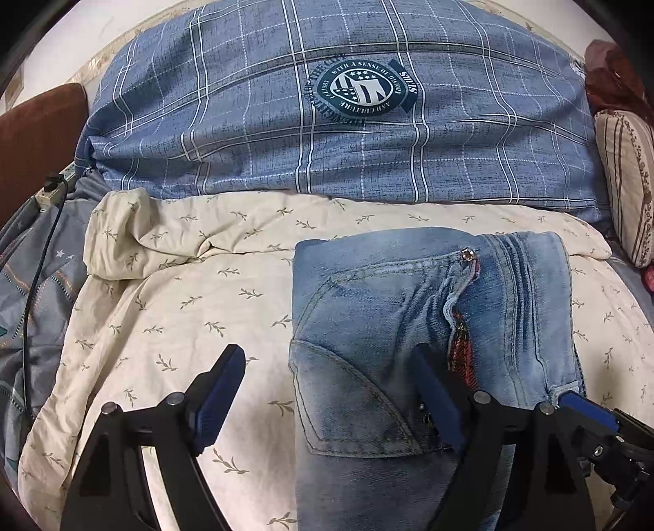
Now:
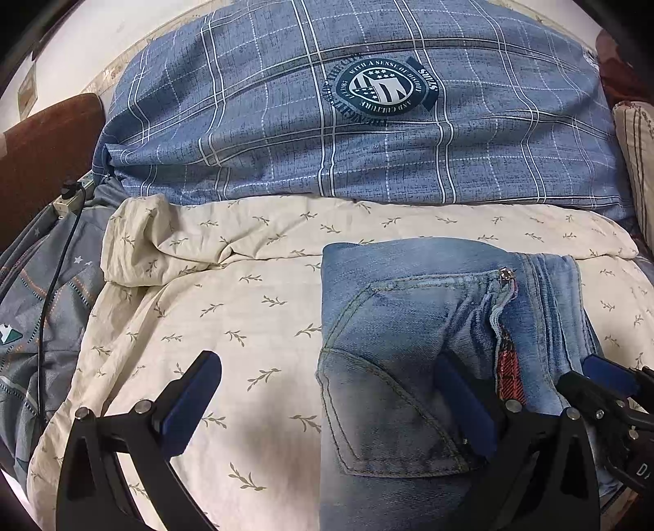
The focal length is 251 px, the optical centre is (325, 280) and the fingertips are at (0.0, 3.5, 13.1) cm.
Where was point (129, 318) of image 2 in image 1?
[111, 311]
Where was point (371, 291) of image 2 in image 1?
[331, 282]
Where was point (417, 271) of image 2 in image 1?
[375, 260]
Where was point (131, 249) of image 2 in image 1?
[113, 243]
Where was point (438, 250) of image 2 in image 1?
[398, 238]
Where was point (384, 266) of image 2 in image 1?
[344, 257]
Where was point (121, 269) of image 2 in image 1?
[103, 262]
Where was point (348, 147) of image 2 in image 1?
[326, 146]
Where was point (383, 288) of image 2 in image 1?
[342, 279]
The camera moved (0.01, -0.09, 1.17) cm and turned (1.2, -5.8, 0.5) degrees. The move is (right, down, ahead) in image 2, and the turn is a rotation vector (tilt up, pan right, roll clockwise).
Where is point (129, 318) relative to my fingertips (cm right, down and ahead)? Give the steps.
In image 1: (111, 311)
Lens distortion: too large to triangulate
Depth by eye ≈ 21.8 cm
Right of the camera ≈ -22.4 cm
Down from the camera ≈ 4.3 cm
From the fingertips = (right, down, depth) - fingertips = (-22.4, 4.3, 21.8) - (0.0, 3.5, 13.1) = (-22.4, 0.8, 8.7) cm
Between the fingers? no
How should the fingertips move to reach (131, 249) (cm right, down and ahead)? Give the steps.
In image 1: (113, 243)
Lens distortion: too large to triangulate
Depth by eye ≈ 21.8 cm
Right of the camera ≈ -21.8 cm
Down from the camera ≈ -3.5 cm
From the fingertips = (right, down, depth) - fingertips = (-21.8, -3.5, 21.8) - (0.0, 3.5, 13.1) = (-21.8, -7.0, 8.7) cm
Between the fingers? no
